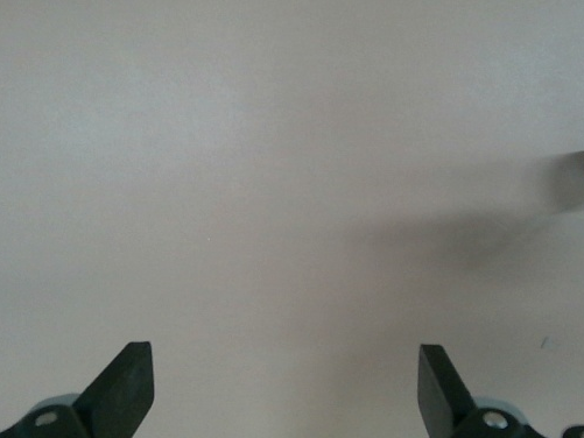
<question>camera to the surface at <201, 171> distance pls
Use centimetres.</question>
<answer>Somewhere near 61.3 cm.</answer>
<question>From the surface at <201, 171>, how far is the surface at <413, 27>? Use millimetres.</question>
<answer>That's roughly 338 mm.</answer>
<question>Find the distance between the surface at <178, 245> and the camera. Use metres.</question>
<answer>0.633 m, roughly.</answer>
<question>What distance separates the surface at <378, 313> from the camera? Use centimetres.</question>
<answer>It's about 63.7 cm away.</answer>
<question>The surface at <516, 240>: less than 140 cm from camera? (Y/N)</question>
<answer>Y</answer>
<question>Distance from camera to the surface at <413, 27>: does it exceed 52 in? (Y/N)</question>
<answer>N</answer>
